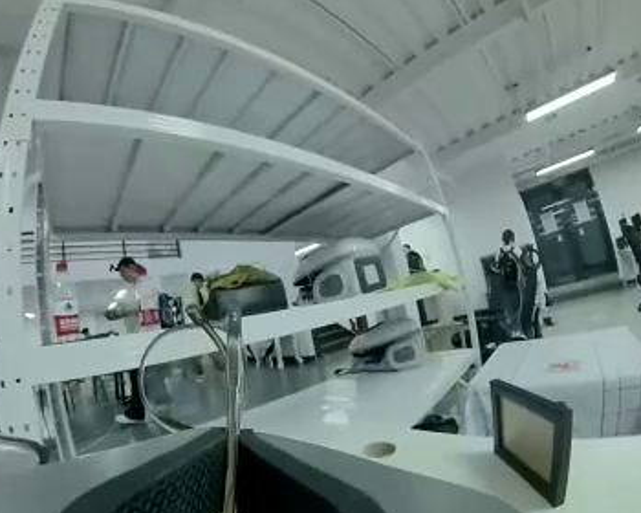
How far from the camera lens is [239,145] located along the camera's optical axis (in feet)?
1.902

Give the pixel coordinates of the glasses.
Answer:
(229, 371)

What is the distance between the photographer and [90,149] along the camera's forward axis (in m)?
0.429

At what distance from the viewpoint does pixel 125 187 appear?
1.934 ft

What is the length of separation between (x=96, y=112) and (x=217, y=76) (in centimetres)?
59.2

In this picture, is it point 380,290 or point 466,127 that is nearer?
point 380,290

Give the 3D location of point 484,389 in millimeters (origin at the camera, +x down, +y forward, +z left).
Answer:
(415, 851, -569)

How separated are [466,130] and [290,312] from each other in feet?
13.603

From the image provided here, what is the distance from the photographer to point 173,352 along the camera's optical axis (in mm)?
345

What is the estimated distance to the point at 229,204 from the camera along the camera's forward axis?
92.3cm

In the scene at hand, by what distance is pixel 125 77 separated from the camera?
66.5 centimetres

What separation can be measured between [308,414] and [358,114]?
1295 mm

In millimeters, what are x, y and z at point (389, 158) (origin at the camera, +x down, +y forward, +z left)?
(-621, 1799, -451)

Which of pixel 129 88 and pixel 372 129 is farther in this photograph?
pixel 372 129

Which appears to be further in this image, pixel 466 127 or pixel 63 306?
pixel 466 127

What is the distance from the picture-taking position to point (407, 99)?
281.5 cm

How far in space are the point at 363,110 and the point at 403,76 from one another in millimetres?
1553

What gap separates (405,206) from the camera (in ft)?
4.593
